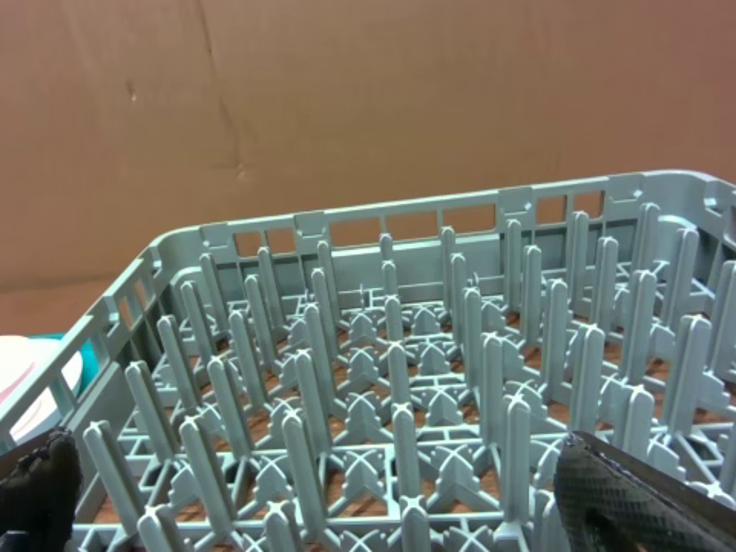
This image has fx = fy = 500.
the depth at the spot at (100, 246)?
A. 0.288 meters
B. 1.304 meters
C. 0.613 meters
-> C.
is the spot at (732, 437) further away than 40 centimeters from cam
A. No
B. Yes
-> A.
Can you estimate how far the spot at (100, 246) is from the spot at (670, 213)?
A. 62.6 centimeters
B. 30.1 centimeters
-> A.
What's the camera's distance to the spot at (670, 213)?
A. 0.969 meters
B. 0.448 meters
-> B.
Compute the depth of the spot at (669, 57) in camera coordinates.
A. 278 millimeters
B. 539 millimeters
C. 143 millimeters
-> B.
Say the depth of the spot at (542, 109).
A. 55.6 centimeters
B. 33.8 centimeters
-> A.
